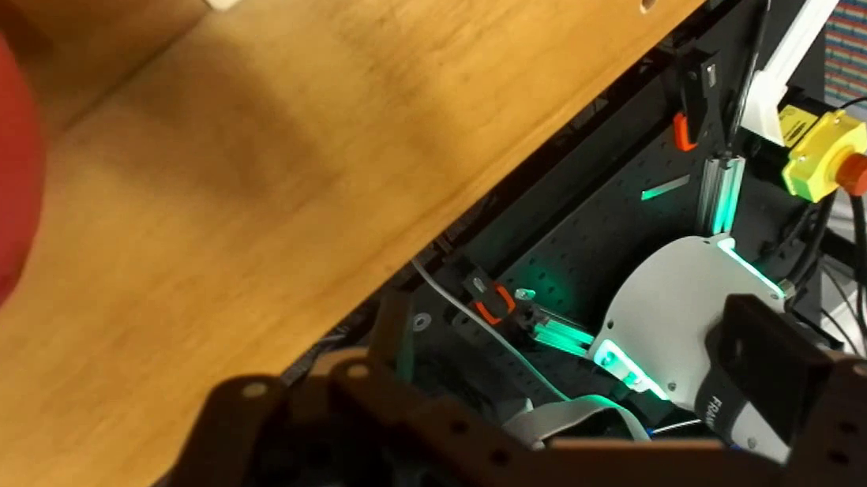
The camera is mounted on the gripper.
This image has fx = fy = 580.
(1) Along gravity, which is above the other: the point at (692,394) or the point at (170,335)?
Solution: It's the point at (692,394).
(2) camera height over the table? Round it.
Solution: It's 20 cm up.
